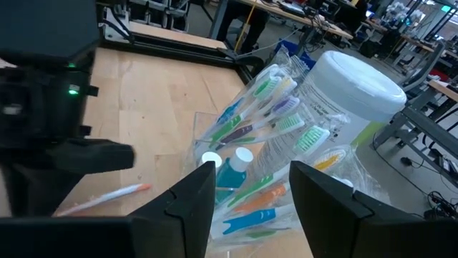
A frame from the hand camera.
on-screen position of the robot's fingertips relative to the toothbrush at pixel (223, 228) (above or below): Above.
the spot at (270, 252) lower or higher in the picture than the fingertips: Lower.
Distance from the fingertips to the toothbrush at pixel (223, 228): 12 cm.
